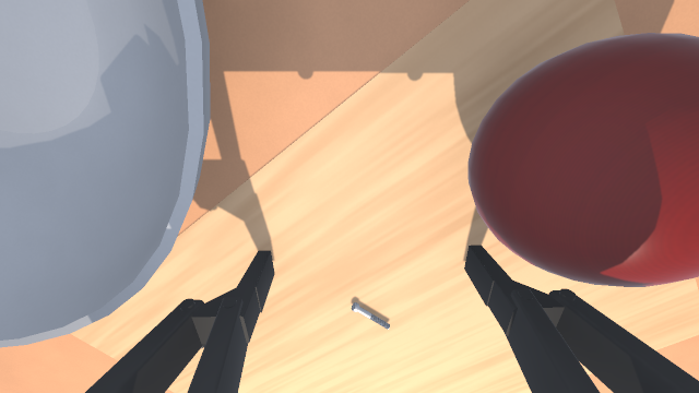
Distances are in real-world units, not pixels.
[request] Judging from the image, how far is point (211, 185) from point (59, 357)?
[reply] around 167mm
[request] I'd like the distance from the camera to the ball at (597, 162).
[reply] around 55mm
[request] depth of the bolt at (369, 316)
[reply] around 150mm
